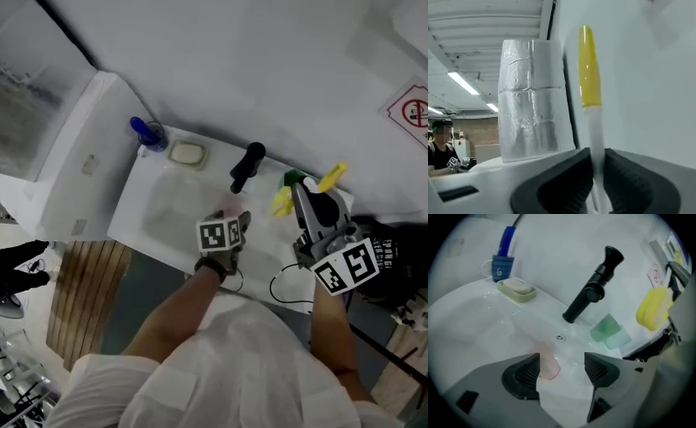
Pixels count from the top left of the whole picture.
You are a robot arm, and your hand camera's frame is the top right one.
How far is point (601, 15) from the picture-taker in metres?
0.366

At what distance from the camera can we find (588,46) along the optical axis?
4.02 inches

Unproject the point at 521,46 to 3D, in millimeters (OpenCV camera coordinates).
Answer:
(-261, -357, 755)

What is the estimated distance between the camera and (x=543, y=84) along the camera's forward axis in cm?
72.2

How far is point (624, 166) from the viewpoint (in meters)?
0.073

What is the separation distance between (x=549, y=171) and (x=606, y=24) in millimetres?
423

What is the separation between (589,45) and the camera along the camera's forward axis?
0.103 meters

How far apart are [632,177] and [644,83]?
231mm

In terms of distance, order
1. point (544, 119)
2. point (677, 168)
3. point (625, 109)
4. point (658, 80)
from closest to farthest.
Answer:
1. point (677, 168)
2. point (658, 80)
3. point (625, 109)
4. point (544, 119)

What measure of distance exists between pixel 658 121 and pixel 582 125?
0.427 m

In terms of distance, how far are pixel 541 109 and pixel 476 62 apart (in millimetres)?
2533

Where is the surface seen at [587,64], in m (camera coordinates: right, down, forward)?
(0.019, -0.033, 0.098)

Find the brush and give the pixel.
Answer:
(590, 70)

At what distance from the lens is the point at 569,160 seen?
3.55 inches

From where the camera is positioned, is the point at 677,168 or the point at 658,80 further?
the point at 658,80

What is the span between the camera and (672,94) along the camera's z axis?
173 mm

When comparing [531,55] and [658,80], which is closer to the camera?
[658,80]

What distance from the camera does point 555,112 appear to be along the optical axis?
697 millimetres
